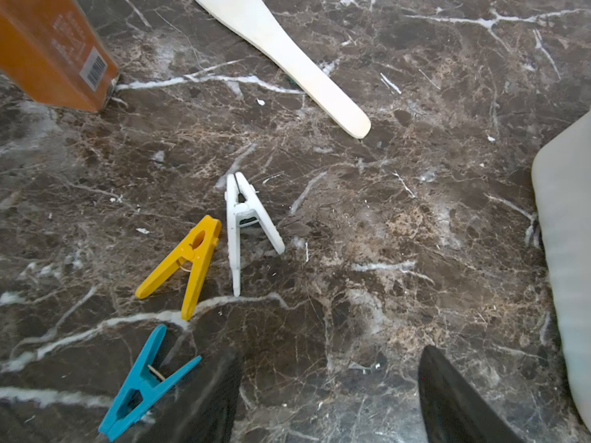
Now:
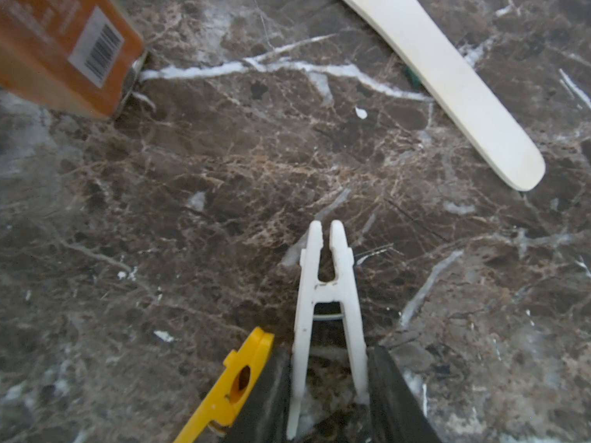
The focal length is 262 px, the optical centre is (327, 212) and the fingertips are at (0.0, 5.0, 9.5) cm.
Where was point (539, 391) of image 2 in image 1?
[373, 240]
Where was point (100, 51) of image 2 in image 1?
[95, 71]
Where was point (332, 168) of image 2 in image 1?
[244, 132]
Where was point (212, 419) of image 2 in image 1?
[181, 256]
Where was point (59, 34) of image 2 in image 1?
[76, 60]
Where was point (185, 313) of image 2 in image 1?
[155, 217]
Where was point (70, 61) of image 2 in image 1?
[80, 75]
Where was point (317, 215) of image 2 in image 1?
[236, 158]
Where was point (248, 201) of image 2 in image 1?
[192, 154]
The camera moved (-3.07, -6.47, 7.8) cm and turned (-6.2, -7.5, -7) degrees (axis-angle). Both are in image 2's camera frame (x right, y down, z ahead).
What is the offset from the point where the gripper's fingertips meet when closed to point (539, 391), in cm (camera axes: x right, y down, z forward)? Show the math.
In image 1: (373, 240)
Lens distortion: small
With the camera's turn undone = (373, 240) rotated by (6.2, 7.5, 7) degrees = (407, 220)
Parallax in y = 220 - 391 = -171 px
Pixels from centre = 220 - 212 = 8 px
Depth = (focal length * move down - pixels from centre * move ahead) / parallax = (262 * (-6.47) - 8 * 7.8) / (-171) = (-1695.14 - 62.4) / (-171) = -1757.54 / (-171) = 10.3 cm
Right of the camera: about 8.3 cm
Down from the camera: about 6.6 cm
Offset = (right, down, depth) - fingertips = (8.3, 6.6, 10.3) - (0.0, 5.0, 9.5) = (8.3, 1.6, 0.8) cm
Is that point where the fingertips would close? no
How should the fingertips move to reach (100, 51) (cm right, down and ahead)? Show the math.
In image 1: (95, 71)
Lens distortion: small
With the camera's turn undone = (95, 71) rotated by (6.2, 7.5, 7) degrees = (156, 23)
Parallax in x = 156 - 100 = 56 px
Pixels from centre = 156 - 327 = -171 px
Depth = (focal length * move right - pixels from centre * move ahead) / parallax = (262 * (-3.07) - (-171) * 7.8) / 56 = (-804.34 - (-1333.8)) / 56 = 529.46 / 56 = 9.5 cm
Right of the camera: about -8.3 cm
Down from the camera: about -5.5 cm
Offset = (right, down, depth) - fingertips = (-8.3, -5.5, 9.5) - (0.0, 5.0, 9.5) = (-8.3, -10.5, 0.0) cm
Is that point where the fingertips would close? no
